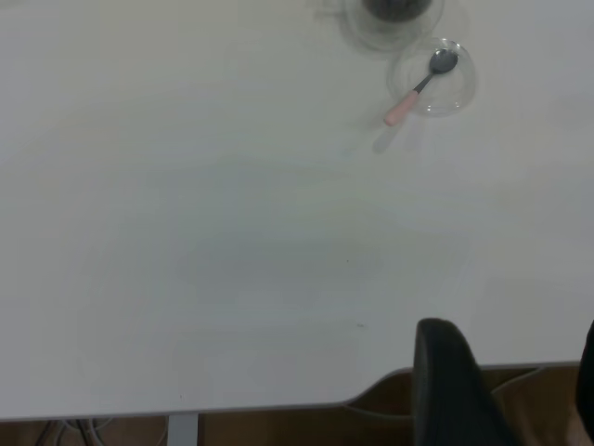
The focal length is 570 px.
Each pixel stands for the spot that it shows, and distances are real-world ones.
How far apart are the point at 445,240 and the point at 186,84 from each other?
0.990 feet

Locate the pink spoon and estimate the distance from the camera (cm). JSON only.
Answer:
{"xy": [419, 88], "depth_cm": 57.6}

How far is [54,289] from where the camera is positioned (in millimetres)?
491

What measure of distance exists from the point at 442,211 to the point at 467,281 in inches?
2.72

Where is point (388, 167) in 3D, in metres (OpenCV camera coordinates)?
(0.081, -0.059, 0.542)

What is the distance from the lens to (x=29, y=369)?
464mm

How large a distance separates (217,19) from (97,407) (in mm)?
409

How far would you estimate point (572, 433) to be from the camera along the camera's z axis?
46.94 inches

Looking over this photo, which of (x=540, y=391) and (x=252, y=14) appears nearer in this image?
(x=252, y=14)

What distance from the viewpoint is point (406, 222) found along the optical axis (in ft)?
1.698

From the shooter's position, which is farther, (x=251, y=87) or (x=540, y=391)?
(x=540, y=391)

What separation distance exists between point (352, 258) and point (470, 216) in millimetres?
116

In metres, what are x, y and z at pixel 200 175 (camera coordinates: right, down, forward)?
(-0.098, -0.052, 0.538)

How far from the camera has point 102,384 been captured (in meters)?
0.459

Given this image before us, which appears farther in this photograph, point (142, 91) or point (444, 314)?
point (142, 91)

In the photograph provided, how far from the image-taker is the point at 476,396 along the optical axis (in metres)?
0.093

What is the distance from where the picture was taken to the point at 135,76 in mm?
587

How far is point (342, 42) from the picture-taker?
60.6cm
